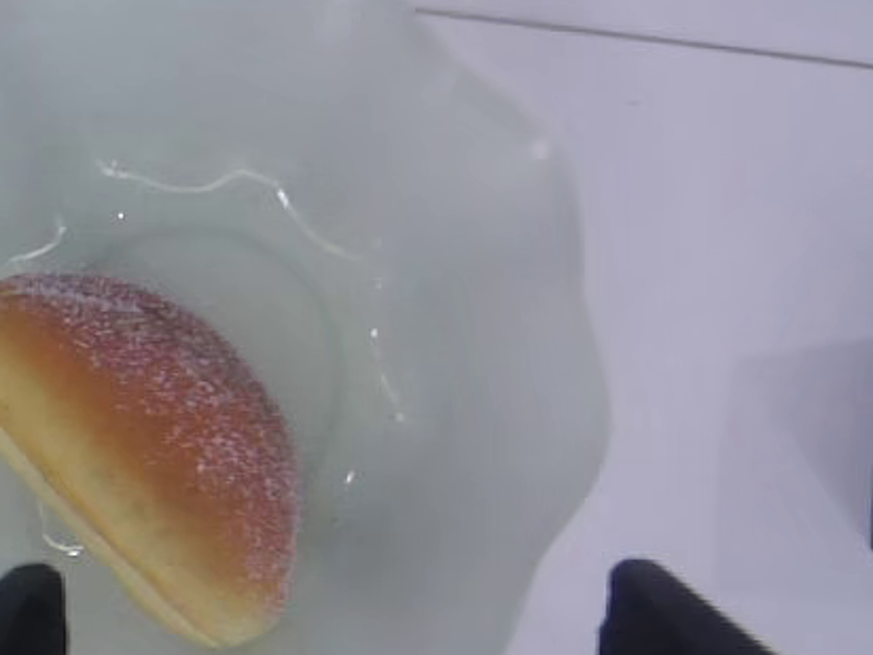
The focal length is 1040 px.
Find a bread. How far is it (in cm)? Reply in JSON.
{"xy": [130, 448], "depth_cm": 24.5}
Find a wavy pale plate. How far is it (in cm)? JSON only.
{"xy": [465, 418], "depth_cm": 30.3}
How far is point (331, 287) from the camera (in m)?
0.313
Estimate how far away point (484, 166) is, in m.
0.281
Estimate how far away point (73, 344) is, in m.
0.247
